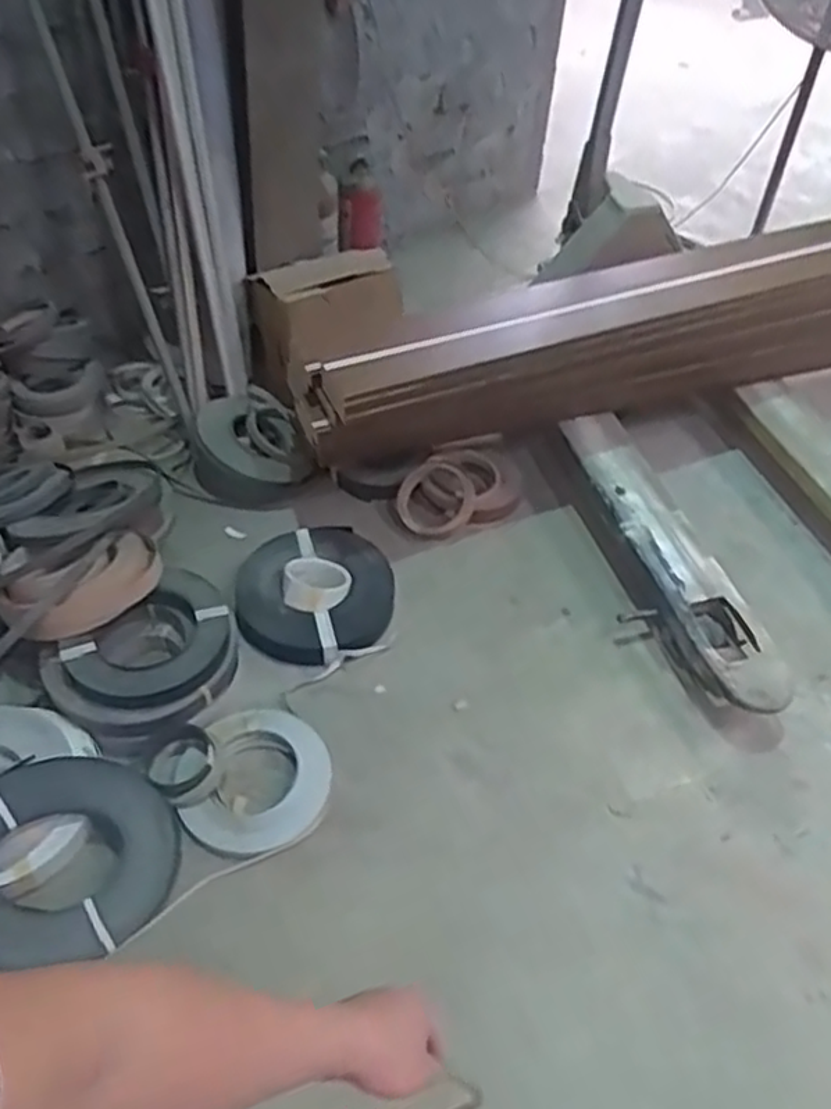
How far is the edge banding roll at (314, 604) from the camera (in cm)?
185.8
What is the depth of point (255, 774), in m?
1.56
